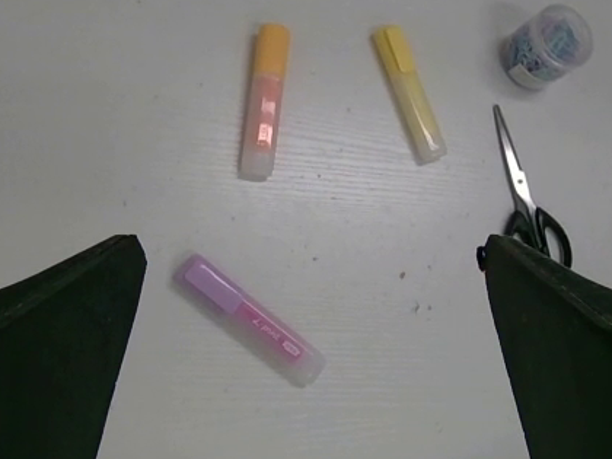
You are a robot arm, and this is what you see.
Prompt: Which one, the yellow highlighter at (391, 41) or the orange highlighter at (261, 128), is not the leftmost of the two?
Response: the yellow highlighter

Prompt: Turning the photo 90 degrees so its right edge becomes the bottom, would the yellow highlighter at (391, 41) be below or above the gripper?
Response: below

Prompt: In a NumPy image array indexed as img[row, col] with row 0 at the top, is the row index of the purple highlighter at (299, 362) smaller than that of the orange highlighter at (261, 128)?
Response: no

